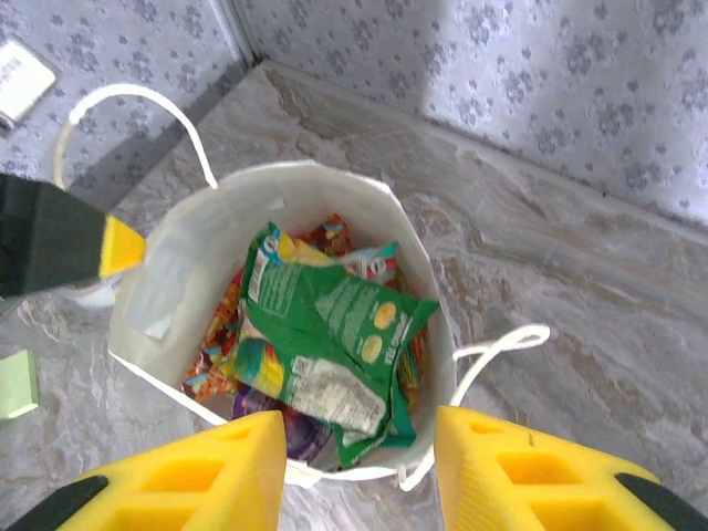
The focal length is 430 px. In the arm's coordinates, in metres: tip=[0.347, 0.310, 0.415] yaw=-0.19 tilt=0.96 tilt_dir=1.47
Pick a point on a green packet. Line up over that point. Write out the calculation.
Green packet: at (337, 329)
Spot straight below the gripper: (409, 490)
Gap right in the image ≈ -0.033 m
Gap up in the image ≈ 0.088 m
Image right, in the arm's axes = (cos(yaw), sin(yaw)) = (cos(-0.19), sin(-0.19)) = (0.982, -0.189)
Image up, in the arm's axes = (-sin(yaw), cos(yaw)) = (0.189, 0.982)
Move = gap right · image right + gap up · image up = -0.033 · (0.982, -0.189) + 0.088 · (0.189, 0.982) = (-0.016, 0.093) m
New position = tip + move = (0.347, 0.310) + (-0.016, 0.093) = (0.331, 0.403) m
Distance to move = √((-0.016)² + 0.093²) = 0.094 m
Already lined up (within 0.02 m)? 0.094 ≥ 0.02, so no
